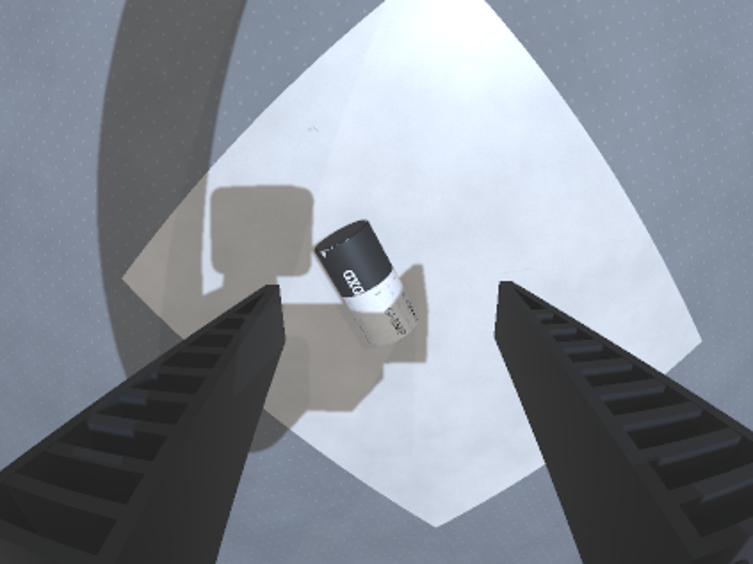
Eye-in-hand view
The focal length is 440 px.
[INFO] L/R offset from the fingertips to the battery: 0.8 centimetres to the left
[INFO] vertical aim offset for the point at x=424, y=335, gripper frame: 5.1 centimetres down
[INFO] the point at x=424, y=335 left or right of hand: right
[INFO] hand-cam up/down offset from the tool axis to the point at x=604, y=93: 7.0 centimetres up
[INFO] gripper advance to level with the battery: 5.2 centimetres
